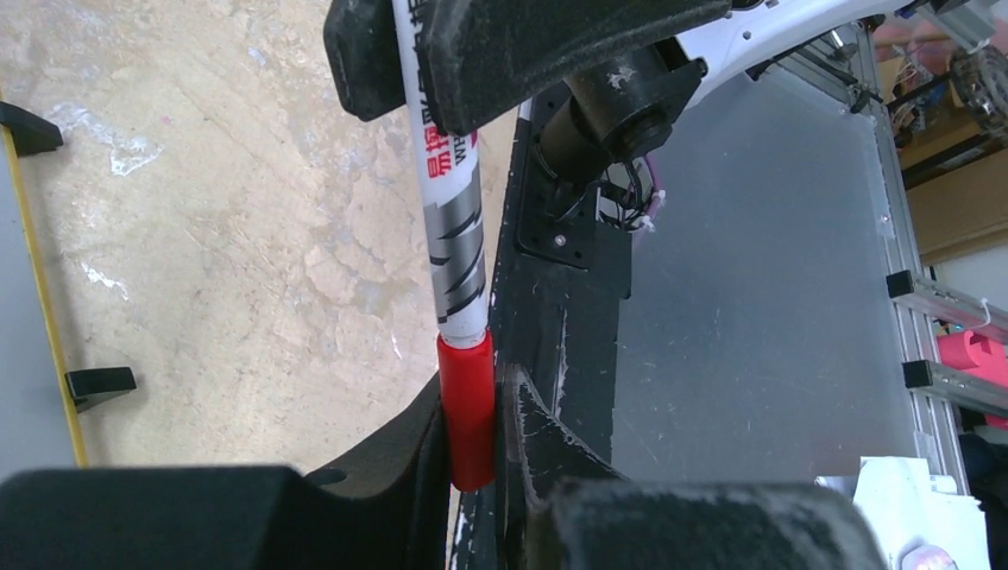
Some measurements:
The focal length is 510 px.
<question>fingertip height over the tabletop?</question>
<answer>7.8 in</answer>
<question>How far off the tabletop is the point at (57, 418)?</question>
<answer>1.1 in</answer>
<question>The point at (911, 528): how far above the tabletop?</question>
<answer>0.8 in</answer>
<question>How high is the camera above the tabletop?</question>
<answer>13.2 in</answer>
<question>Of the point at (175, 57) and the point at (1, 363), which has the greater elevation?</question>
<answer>the point at (1, 363)</answer>
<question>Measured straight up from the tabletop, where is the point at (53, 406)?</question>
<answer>1.2 in</answer>
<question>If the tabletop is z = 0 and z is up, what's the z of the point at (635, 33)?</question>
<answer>11.2 in</answer>
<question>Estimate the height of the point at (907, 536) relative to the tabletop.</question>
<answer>0.7 in</answer>
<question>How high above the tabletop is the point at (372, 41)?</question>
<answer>11.0 in</answer>
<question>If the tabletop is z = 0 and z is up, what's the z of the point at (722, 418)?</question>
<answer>0.0 in</answer>
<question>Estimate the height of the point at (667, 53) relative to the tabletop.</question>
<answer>5.6 in</answer>
